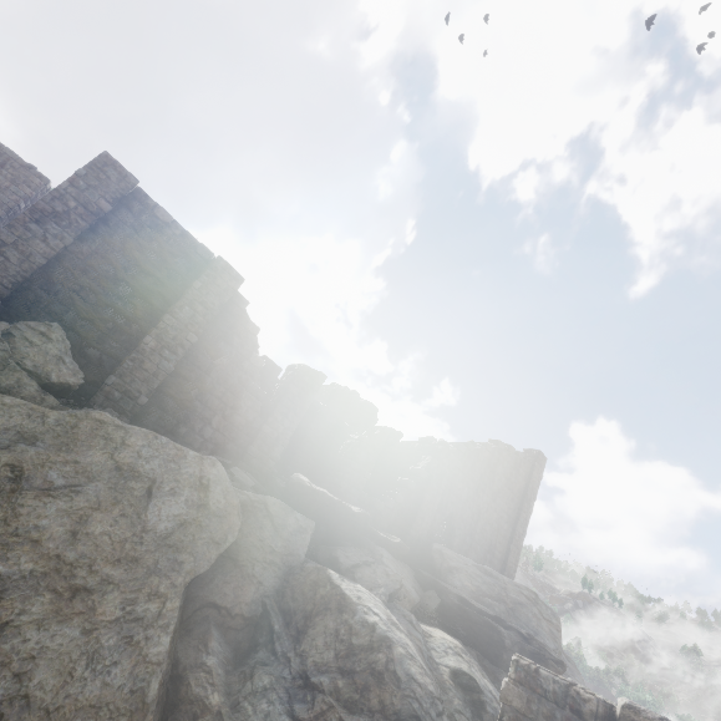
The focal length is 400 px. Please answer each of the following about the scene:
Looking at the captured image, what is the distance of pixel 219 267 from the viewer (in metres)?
15.0

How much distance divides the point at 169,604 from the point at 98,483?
2.83m

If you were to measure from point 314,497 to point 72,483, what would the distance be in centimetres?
691

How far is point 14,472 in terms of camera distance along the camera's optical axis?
7568 millimetres

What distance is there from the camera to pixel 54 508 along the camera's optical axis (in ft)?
24.9

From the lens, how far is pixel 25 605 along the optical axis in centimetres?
667

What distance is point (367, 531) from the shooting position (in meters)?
15.5

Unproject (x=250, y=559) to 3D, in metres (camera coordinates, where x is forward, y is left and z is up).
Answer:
(10.05, 2.75, -4.99)

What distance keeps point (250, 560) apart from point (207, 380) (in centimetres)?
704

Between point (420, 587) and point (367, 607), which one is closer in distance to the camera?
point (367, 607)

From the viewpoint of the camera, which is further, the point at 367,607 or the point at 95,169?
the point at 95,169

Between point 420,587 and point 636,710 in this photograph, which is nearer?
point 636,710

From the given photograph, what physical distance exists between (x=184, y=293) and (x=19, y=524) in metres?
8.80

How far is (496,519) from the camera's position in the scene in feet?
84.9

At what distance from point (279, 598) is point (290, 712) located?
8.29 ft

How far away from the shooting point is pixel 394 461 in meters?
25.0

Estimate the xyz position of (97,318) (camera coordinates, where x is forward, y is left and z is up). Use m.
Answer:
(12.68, 8.42, 1.35)

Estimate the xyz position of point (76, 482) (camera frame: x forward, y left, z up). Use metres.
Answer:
(8.09, 5.76, -2.48)

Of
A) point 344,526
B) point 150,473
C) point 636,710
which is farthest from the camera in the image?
point 344,526

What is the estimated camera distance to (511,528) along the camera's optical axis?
2684 centimetres

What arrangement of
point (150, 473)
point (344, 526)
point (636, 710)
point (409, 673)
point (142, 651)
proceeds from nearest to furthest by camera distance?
point (636, 710) → point (142, 651) → point (409, 673) → point (150, 473) → point (344, 526)

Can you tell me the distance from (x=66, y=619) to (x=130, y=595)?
99cm

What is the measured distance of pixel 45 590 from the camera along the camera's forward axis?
6.95 meters
